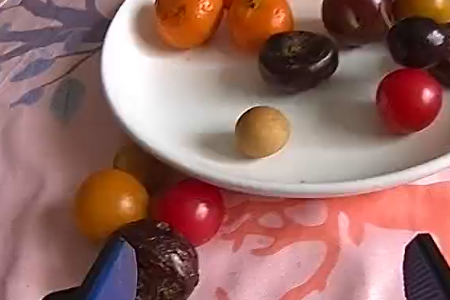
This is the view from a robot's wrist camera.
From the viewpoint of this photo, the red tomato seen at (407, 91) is 0.219 m away.
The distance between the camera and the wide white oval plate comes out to 0.271 m.
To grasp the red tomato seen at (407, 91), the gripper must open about 0.031 m.
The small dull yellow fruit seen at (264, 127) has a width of 0.025 m.
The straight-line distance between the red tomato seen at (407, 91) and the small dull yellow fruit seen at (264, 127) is 0.067 m.
